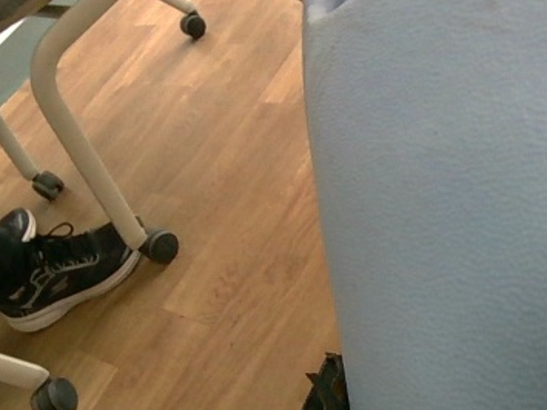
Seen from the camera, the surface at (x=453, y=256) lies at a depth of 0.06 metres.
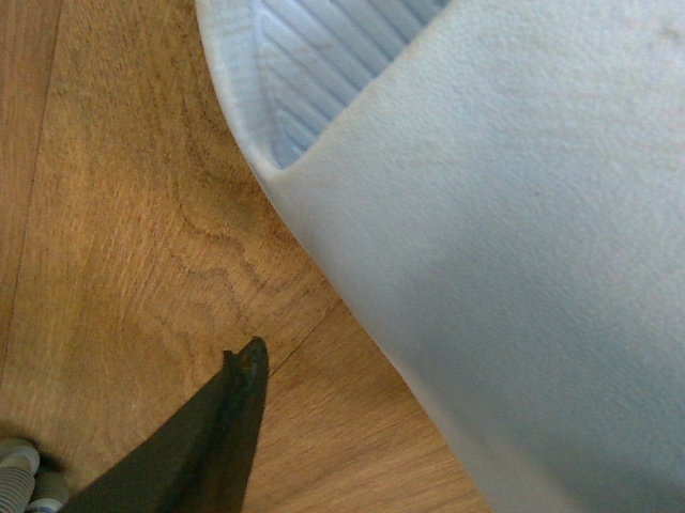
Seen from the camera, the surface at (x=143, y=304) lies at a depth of 0.16 metres.
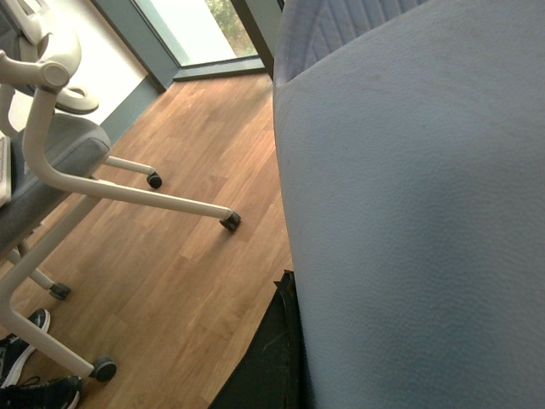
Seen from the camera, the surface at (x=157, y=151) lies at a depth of 1.45 metres.
